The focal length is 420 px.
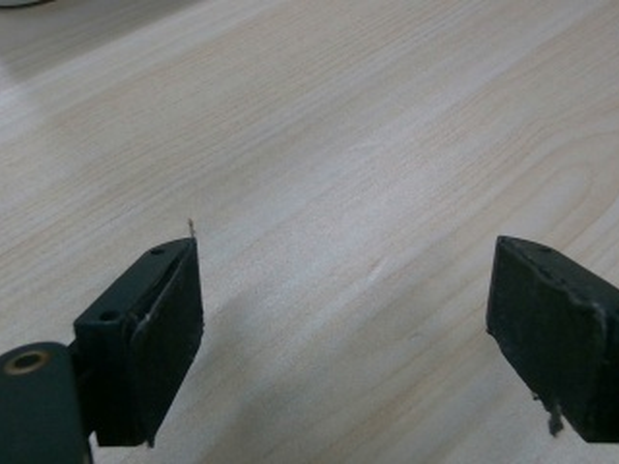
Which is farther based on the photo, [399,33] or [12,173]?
[399,33]

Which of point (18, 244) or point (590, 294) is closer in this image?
point (590, 294)

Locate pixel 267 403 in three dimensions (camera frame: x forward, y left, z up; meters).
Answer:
(0.110, 0.011, -0.045)

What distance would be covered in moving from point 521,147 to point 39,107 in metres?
0.169

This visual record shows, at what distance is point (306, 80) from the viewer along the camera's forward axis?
0.155m

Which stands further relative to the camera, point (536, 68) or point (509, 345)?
point (536, 68)

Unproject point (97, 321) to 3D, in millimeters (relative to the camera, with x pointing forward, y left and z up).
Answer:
(62, 32, -13)

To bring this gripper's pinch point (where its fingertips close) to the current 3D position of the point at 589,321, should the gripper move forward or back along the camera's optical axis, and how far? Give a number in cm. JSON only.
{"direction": "back", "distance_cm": 5.1}

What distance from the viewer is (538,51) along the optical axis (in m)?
0.164

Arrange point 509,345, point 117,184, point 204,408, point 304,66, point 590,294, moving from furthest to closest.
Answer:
point 304,66
point 117,184
point 204,408
point 509,345
point 590,294

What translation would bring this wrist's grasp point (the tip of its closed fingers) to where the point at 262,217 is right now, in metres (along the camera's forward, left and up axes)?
(0.019, 0.026, 0.012)

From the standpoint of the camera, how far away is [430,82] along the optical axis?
156 mm

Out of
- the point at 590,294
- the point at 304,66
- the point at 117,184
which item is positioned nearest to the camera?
the point at 590,294

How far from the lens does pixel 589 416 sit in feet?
0.211

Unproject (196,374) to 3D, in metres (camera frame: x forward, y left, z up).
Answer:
(0.113, 0.030, -0.038)

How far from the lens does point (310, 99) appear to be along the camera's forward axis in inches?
5.96

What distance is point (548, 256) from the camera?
0.078 metres

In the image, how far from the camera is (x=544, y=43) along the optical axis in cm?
16.6

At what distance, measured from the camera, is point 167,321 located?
77 millimetres

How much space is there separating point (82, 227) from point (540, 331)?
0.413 feet

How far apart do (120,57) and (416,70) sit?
0.112 m

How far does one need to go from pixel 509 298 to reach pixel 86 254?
0.379 ft

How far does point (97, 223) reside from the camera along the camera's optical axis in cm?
13.0

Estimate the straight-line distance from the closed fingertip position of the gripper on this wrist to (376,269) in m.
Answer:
0.016

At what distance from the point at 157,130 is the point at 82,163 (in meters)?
0.027

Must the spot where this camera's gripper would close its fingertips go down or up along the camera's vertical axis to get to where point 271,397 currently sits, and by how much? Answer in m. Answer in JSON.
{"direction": "down", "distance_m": 0.036}
